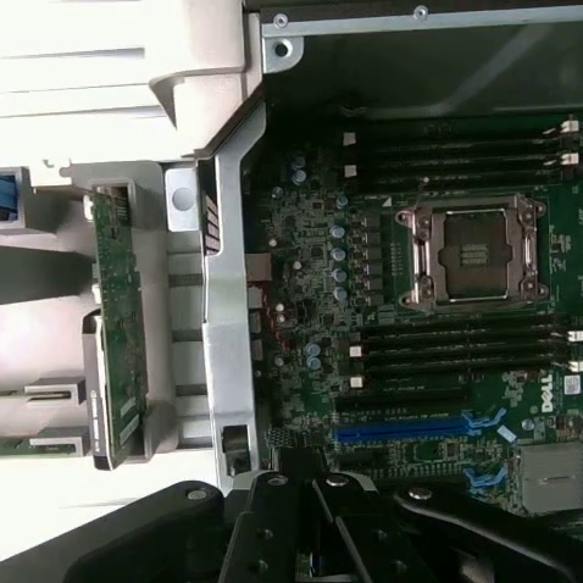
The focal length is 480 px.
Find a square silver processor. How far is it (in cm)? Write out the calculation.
Location: (475, 262)
Endpoints: (413, 256), (536, 250)
Span in pixels = sqrt((536 - 413)^2 + (256 - 250)^2) = 123 px
Real span: about 8.4 cm
Distance = focal length * real span / span in pixels = 480 * 8.4 / 123 = 32.8 cm
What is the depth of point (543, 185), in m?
0.322
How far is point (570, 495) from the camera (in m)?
0.331
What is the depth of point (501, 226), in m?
0.321
